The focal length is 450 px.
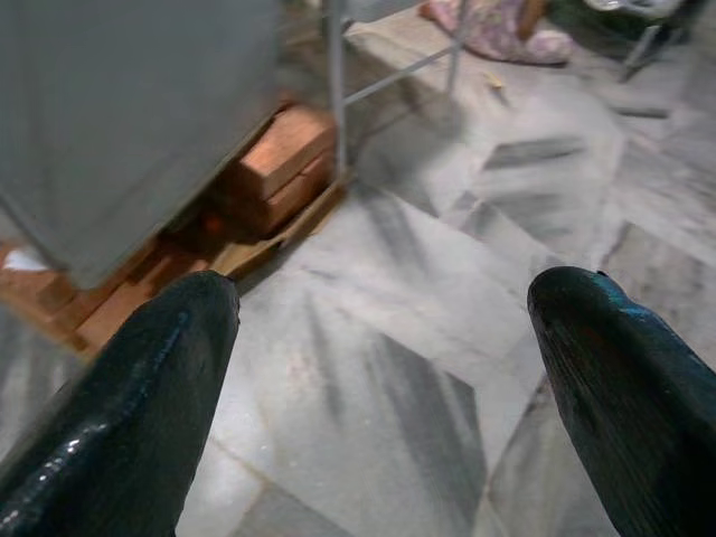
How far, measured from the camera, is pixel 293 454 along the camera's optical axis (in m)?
0.74

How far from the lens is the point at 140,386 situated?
0.06m

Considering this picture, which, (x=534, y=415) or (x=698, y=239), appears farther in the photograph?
(x=698, y=239)

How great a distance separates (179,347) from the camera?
0.07m

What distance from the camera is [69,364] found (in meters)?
0.75

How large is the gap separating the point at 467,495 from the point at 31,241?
0.72 metres

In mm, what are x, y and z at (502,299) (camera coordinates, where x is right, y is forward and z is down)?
(308, 961, 72)

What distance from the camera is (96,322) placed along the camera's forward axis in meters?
0.72

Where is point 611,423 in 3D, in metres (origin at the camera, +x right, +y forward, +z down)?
(0.040, 0.072, 0.025)

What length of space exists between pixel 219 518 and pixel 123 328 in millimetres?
731

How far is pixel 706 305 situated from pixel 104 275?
4.029ft

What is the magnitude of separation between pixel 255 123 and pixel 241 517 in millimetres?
633

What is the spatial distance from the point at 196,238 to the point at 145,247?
126 mm

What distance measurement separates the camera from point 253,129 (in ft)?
2.57

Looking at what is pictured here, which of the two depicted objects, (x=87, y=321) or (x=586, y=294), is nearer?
(x=586, y=294)

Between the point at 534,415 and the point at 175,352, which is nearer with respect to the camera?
the point at 175,352

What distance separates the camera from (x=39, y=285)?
1.965 feet

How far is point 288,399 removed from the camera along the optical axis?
2.581 feet

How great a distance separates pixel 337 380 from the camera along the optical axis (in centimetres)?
81.8

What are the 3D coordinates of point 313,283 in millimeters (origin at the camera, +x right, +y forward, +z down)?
(-86, 906, 37)

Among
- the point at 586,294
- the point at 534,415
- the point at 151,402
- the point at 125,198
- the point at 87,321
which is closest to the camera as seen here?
the point at 151,402

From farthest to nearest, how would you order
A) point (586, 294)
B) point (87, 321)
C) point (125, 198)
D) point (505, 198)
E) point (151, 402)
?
point (505, 198)
point (87, 321)
point (125, 198)
point (586, 294)
point (151, 402)

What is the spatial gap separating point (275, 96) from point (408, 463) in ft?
2.21
